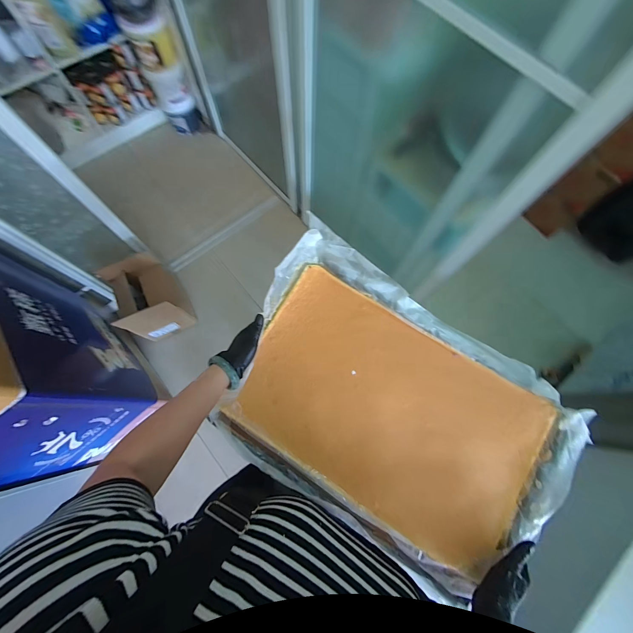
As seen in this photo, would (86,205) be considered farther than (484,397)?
Yes

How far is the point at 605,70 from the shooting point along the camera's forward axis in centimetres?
42.5

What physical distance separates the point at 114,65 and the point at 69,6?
0.923ft

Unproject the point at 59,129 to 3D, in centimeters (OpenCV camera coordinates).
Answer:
(-157.2, -114.7, 176.6)

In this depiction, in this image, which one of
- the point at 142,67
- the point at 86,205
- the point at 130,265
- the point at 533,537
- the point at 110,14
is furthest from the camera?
the point at 142,67

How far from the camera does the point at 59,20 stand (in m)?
1.42

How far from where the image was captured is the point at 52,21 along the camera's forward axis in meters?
1.38

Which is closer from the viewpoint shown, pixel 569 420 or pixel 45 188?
pixel 569 420

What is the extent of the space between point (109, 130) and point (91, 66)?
1.078 feet

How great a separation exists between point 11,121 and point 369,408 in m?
1.21

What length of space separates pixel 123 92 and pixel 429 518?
2590mm

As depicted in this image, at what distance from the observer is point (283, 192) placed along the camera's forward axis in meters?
1.79

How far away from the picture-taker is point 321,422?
0.55 metres

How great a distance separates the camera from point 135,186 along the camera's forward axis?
203.2cm

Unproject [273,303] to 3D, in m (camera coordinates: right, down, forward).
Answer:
(-0.085, -0.025, 0.566)

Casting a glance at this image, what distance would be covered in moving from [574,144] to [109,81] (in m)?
2.36

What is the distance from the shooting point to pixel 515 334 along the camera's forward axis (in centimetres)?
155.1

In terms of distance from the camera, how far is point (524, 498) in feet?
1.71

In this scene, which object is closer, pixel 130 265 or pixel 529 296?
pixel 130 265

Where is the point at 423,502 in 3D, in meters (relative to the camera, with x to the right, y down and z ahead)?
(0.196, 0.339, 0.527)

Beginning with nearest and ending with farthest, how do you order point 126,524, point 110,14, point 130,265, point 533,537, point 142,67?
point 126,524 → point 533,537 → point 130,265 → point 110,14 → point 142,67

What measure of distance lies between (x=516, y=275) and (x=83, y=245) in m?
2.08

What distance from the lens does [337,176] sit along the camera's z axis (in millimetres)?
1200
